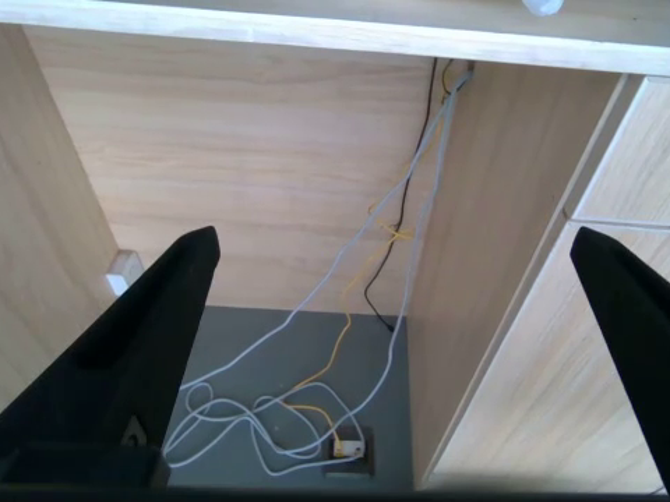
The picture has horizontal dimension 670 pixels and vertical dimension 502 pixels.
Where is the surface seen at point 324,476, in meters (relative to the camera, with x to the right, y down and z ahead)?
(-0.020, 0.512, 1.058)

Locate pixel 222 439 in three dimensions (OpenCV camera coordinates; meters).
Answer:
(-0.259, 0.446, 1.117)

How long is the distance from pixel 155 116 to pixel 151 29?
70.4cm

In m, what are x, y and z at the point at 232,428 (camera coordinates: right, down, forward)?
(-0.239, 0.425, 1.130)

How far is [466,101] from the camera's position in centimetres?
74.9

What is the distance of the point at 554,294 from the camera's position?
1.452 ft

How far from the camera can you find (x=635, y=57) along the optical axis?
0.893 feet

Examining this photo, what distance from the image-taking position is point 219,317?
1329 millimetres

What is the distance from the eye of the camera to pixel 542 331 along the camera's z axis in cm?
48.6

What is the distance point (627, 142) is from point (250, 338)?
110.2 cm

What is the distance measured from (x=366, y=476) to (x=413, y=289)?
456 mm

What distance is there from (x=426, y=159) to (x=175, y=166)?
1.730ft

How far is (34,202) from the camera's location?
2.962 ft

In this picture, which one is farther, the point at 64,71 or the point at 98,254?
the point at 98,254

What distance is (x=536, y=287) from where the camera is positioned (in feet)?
1.44

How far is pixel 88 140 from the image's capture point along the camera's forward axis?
99.4 centimetres

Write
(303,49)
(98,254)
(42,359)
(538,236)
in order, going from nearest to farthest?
(538,236), (303,49), (42,359), (98,254)

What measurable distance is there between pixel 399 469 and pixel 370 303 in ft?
1.38

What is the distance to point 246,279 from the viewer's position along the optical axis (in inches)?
49.70

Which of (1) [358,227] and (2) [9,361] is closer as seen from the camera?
(2) [9,361]

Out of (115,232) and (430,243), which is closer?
(430,243)

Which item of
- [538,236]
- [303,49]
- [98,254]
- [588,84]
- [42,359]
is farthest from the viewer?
[98,254]

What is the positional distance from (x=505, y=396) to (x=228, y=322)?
0.88 m
